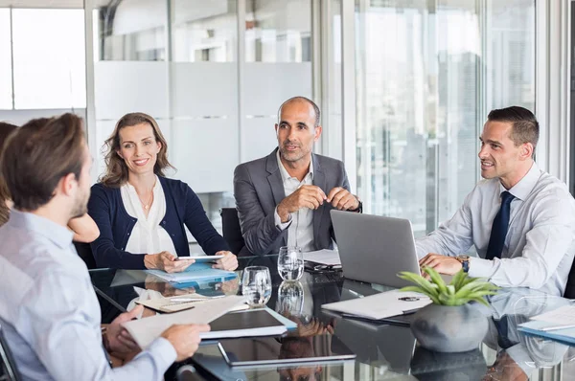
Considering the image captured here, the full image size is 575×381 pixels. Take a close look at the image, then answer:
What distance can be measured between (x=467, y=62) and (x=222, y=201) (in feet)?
6.63

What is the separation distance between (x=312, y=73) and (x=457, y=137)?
1160 mm

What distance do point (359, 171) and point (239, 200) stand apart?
1.93 metres

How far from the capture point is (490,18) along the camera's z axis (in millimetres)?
5809

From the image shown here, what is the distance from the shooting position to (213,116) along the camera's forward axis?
5602 mm

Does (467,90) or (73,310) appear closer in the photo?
(73,310)

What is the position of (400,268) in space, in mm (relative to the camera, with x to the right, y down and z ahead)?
(362, 251, 2576)

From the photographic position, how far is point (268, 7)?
18.9 ft

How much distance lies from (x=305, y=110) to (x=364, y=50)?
5.74 feet

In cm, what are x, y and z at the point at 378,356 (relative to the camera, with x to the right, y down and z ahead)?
(21, 39, 188)

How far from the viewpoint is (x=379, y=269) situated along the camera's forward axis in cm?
268

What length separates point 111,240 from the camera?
11.2 feet

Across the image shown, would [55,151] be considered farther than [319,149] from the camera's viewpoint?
No

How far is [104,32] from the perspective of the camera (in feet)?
17.2

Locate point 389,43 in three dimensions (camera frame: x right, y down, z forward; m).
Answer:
(0.70, -1.01, 5.52)

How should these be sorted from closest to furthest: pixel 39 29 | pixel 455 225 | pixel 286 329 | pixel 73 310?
1. pixel 73 310
2. pixel 286 329
3. pixel 455 225
4. pixel 39 29

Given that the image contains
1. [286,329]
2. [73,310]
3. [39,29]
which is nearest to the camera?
[73,310]

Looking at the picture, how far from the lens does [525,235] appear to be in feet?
10.1

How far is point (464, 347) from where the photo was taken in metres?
1.89

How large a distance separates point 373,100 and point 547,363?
383 cm

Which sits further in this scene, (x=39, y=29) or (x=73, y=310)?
(x=39, y=29)

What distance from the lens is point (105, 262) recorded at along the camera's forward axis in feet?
10.7

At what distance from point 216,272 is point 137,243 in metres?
0.75
